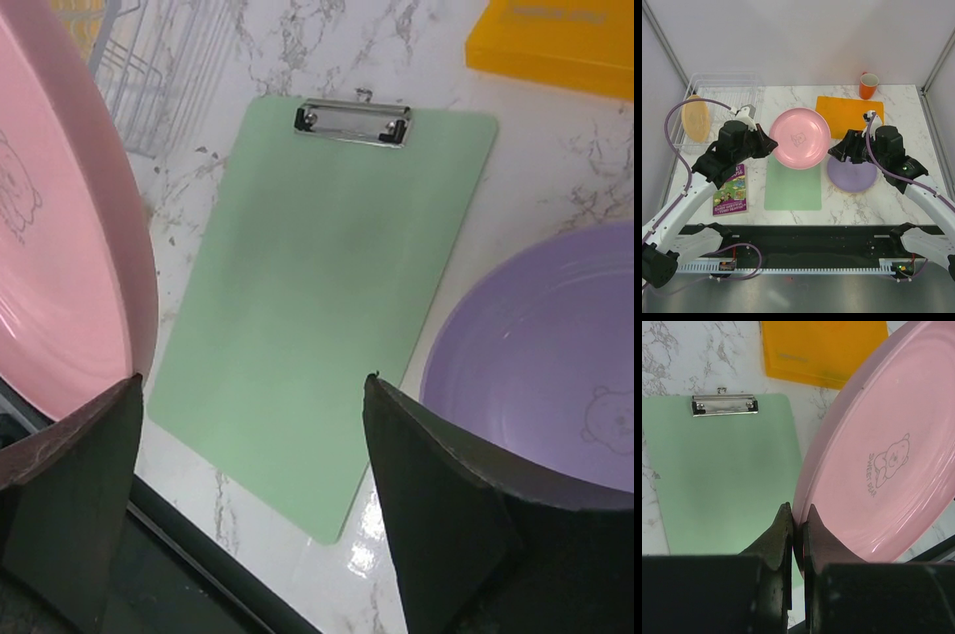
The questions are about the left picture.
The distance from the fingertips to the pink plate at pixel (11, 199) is 12.7 cm.
